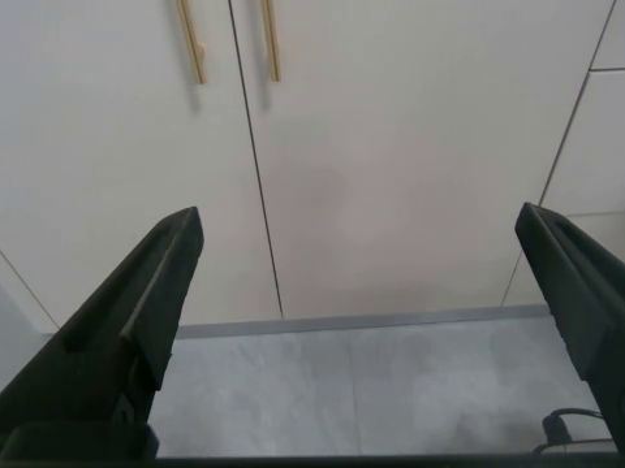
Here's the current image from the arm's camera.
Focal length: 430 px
The estimated depth of the point at <103, 63> from the camera is fifty-five centimetres.
Straight-line distance, the point at <458, 191> to the point at <350, 204>: nineteen centimetres.
Between the point at <215, 98> and the point at <469, 194>, the greater distance from the camera belongs to the point at <469, 194>.
Measured from the camera, the cabinet doors at <370, 143> is sixty-six centimetres away.
The point at <369, 83> has a depth from the camera of sixty centimetres.
For the point at <350, 204> versus the point at <330, 135>, closer to the camera is the point at <330, 135>.
